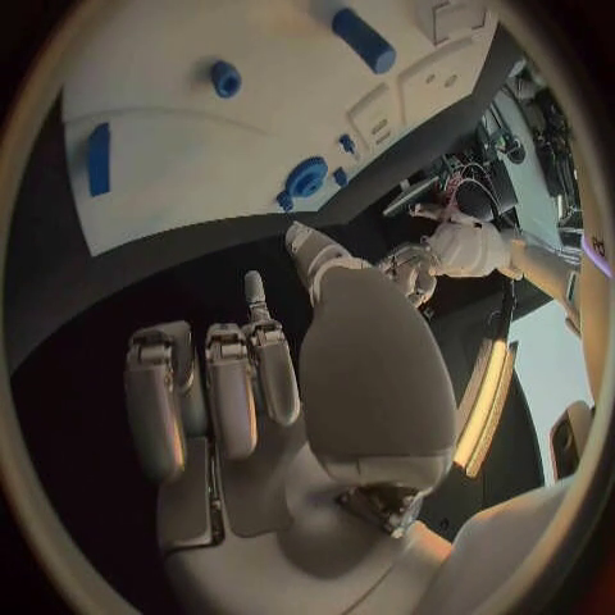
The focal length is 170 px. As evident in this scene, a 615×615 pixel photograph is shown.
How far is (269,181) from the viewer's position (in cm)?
18.7

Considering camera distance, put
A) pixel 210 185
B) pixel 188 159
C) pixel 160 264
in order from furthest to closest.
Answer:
pixel 160 264, pixel 210 185, pixel 188 159

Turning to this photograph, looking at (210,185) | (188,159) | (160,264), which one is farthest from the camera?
(160,264)

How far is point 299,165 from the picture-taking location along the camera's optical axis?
0.187 meters

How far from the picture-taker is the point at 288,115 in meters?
0.110

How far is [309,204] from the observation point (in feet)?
1.063

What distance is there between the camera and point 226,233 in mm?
249

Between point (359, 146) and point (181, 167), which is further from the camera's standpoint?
point (359, 146)

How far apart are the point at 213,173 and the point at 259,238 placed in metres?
0.234

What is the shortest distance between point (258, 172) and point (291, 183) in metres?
0.054

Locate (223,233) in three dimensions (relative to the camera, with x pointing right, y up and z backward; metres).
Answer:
(-0.122, 0.092, -0.243)

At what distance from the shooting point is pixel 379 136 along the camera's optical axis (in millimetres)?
186

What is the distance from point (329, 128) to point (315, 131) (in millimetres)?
19

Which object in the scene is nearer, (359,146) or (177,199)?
(177,199)

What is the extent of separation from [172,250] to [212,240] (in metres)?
0.067

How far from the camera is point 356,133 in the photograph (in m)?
0.173

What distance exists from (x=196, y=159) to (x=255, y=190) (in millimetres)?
94

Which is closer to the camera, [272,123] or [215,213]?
[272,123]

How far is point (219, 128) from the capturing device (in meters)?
0.089

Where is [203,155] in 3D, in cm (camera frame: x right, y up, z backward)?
(-7.7, 9.4, -10.1)

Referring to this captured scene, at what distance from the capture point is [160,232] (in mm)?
140

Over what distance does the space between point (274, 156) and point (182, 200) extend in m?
0.098

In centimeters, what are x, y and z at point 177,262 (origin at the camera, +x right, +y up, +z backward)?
(-18.7, 5.4, -21.6)
